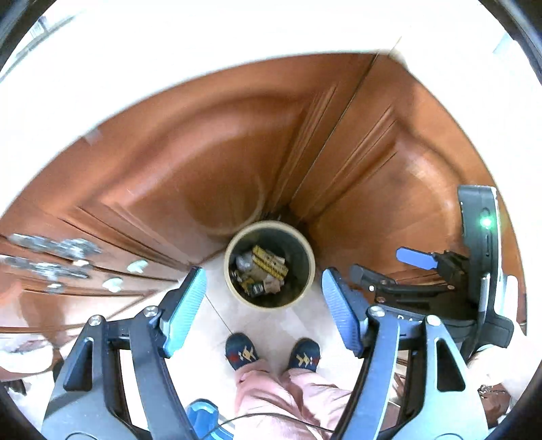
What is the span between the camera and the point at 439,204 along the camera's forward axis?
20.1cm

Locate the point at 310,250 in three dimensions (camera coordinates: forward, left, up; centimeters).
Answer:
(53.0, -11.4, -9.4)

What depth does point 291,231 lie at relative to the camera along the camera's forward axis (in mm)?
535

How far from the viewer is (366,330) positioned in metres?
0.067

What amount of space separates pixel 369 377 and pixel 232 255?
22.14 inches

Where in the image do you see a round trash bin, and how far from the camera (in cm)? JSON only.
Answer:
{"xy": [306, 244], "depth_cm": 53.1}

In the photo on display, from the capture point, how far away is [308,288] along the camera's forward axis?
525 mm

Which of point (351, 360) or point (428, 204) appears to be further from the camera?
point (351, 360)

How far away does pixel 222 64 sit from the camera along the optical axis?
0.092 m

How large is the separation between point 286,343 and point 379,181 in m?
0.666

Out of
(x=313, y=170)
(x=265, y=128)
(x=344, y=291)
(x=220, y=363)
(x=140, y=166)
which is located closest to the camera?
(x=344, y=291)

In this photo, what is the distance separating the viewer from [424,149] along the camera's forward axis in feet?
0.606

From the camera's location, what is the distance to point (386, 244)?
33.4 centimetres

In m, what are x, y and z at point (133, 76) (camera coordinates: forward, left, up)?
(0.064, 0.060, 0.062)

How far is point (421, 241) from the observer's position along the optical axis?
0.834 feet

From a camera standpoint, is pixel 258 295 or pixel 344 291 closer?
pixel 344 291

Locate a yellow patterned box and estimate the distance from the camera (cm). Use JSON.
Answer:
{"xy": [269, 262], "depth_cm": 65.3}

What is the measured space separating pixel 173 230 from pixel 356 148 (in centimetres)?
30.4

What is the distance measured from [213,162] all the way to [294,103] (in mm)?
102
